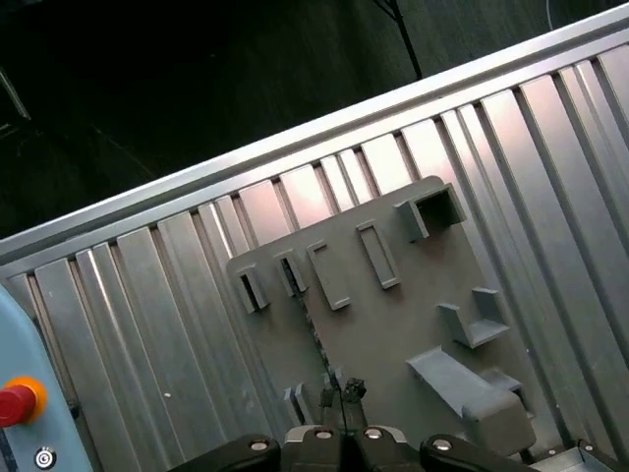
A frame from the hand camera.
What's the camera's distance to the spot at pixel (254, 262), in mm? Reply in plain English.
Measured from the camera, the spot at pixel (254, 262) is 343 mm away.

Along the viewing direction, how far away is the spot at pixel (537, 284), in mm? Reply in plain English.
In camera coordinates, the spot at pixel (537, 284) has a depth of 350 mm.

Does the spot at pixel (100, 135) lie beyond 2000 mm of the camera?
no

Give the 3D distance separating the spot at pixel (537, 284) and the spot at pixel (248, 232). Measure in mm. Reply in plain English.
As the crow flies, the spot at pixel (537, 284) to the spot at pixel (248, 232) is 267 mm.

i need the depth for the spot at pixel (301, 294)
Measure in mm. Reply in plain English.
The spot at pixel (301, 294) appears at a camera distance of 332 mm.

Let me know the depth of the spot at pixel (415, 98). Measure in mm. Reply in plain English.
The camera sees the spot at pixel (415, 98) at a depth of 358 mm.

